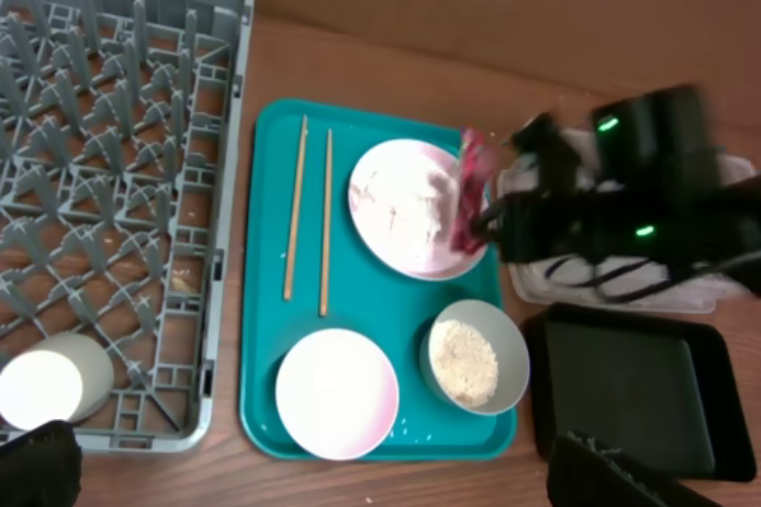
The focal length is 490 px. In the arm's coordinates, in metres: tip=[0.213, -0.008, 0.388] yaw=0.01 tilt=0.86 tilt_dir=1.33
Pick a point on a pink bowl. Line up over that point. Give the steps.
Pink bowl: at (336, 391)
Spot straight below the gripper: (194, 457)
Gap right in the picture ~ 0.128 m
Gap up in the picture ~ 0.063 m
Picture right, in the arm's axes = (cos(yaw), sin(yaw)) = (cos(0.01), sin(0.01)) = (1.000, 0.010)
Picture up, in the arm's axes = (-sin(yaw), cos(yaw)) = (-0.010, 1.000)
Move = gap right * picture right + gap up * picture up = 0.128 * (1.000, 0.010) + 0.063 * (-0.010, 1.000) = (0.127, 0.064) m
New position = tip + move = (0.213, -0.008) + (0.127, 0.064) = (0.340, 0.056) m
Length of the move = sqrt(0.127**2 + 0.064**2) = 0.142 m
Already lined up (within 0.02 m)? 0.142 >= 0.02, so no
